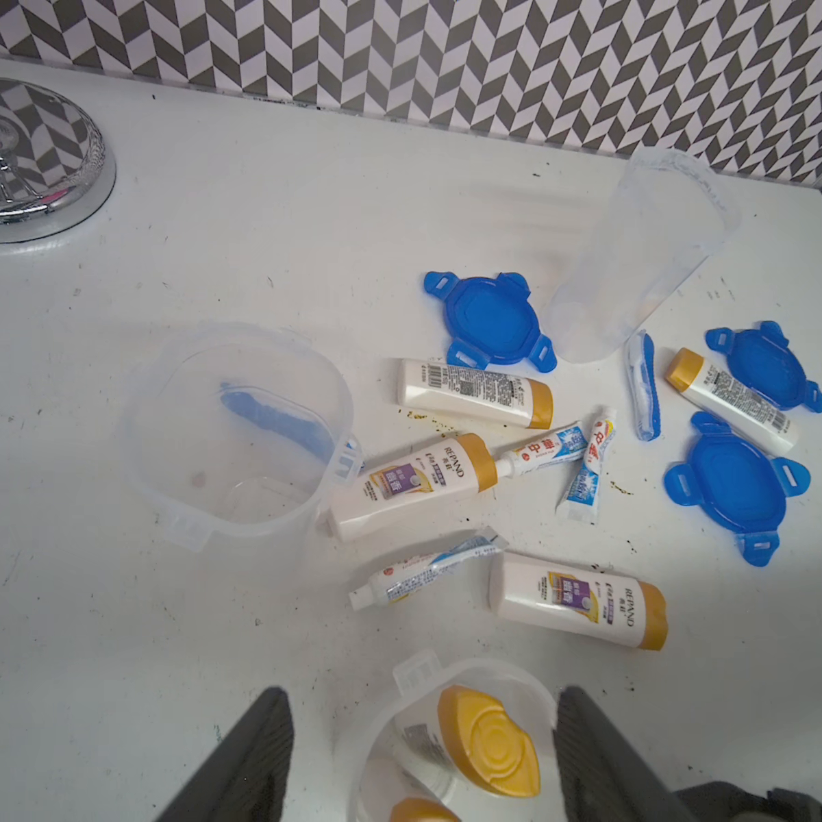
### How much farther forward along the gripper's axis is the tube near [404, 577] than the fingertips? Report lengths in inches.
Approximately 6 inches

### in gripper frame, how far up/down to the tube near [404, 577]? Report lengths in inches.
Down 5 inches

